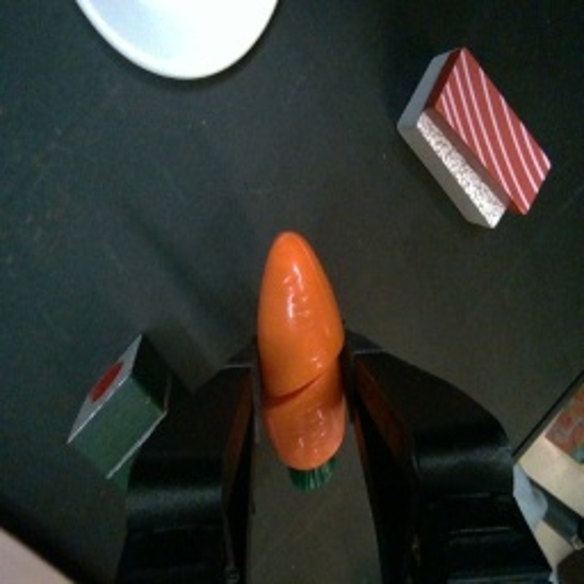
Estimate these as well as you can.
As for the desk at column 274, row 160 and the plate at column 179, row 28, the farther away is the desk.
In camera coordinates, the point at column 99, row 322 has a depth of 0.185 m.
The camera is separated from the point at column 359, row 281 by 0.213 m.
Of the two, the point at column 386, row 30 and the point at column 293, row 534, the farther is the point at column 293, row 534.
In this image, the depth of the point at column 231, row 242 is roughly 0.191 m.
